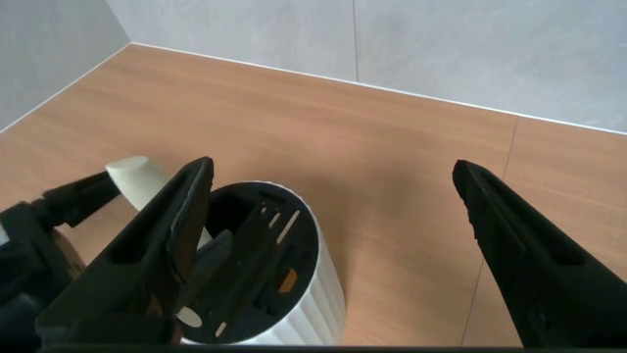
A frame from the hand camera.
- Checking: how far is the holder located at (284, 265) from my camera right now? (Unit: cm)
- It's roughly 25.9 cm from the lens.
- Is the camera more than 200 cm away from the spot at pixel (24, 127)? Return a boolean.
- false
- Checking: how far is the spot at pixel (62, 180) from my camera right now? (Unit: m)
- Around 0.696 m.
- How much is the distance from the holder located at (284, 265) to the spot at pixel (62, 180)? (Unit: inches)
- 27.2 in
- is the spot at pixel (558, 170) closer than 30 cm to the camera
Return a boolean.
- false
